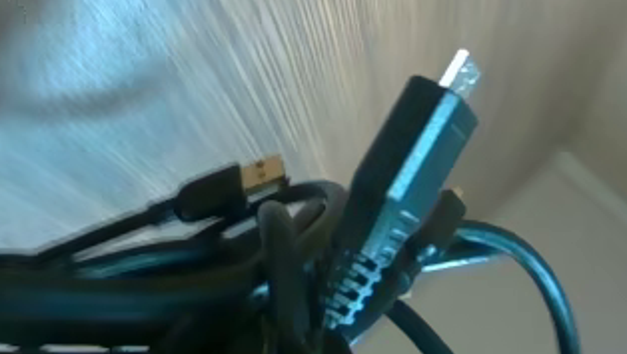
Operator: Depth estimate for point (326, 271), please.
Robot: The camera is 9.9 centimeters from point (326, 271).
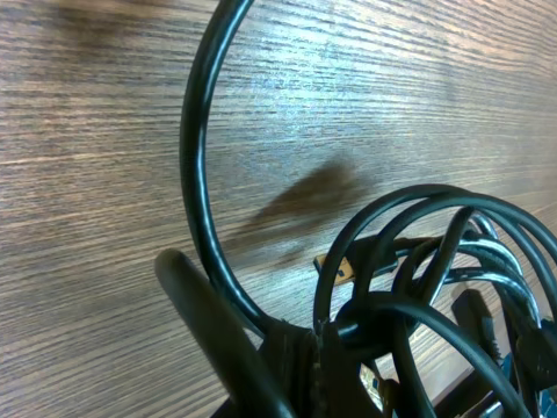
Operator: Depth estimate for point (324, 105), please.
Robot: The camera is 13.4 centimeters from point (324, 105).
